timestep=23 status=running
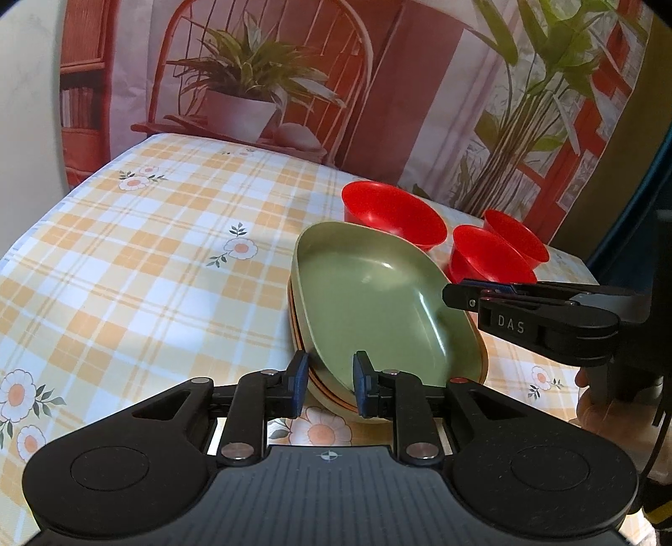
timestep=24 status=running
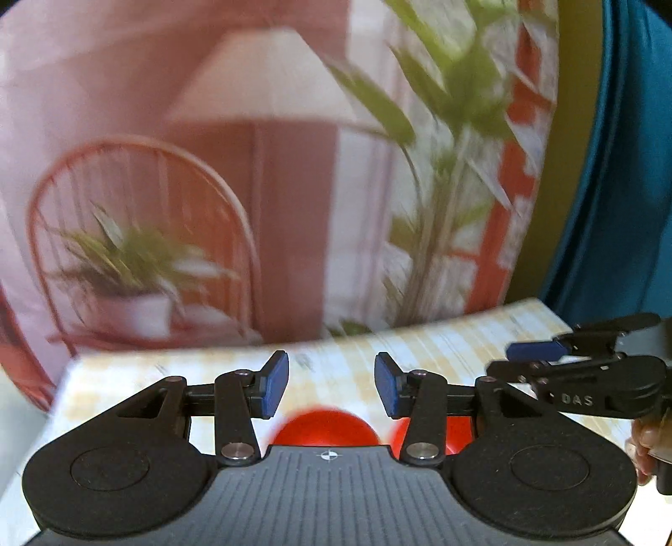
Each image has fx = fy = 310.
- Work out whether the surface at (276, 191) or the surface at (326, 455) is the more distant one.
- The surface at (276, 191)
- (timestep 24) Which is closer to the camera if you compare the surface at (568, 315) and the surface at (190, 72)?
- The surface at (190, 72)
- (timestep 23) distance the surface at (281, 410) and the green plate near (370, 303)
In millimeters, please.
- About 142mm
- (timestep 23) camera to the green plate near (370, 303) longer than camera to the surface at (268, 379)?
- Yes
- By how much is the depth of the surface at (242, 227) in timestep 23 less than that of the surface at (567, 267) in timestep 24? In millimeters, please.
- 349mm
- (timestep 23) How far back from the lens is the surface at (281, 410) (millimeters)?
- About 96mm
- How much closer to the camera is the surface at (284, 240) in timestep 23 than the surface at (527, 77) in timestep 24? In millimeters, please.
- 53mm
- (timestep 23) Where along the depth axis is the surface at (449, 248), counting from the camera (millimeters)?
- About 396mm
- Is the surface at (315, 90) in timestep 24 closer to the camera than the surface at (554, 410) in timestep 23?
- No
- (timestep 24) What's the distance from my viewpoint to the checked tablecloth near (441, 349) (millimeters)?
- About 493mm
